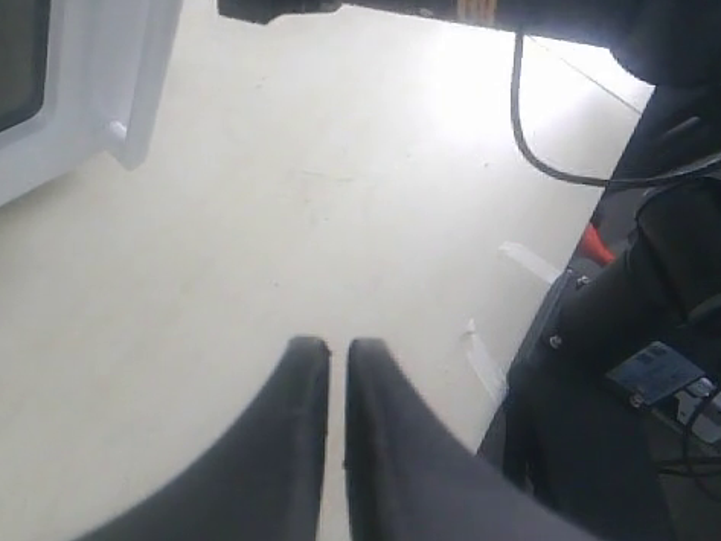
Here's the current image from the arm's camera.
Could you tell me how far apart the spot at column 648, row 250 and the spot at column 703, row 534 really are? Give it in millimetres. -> Straight line: 238 mm.
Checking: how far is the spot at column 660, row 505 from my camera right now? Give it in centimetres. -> The spot at column 660, row 505 sits about 57.3 cm away.
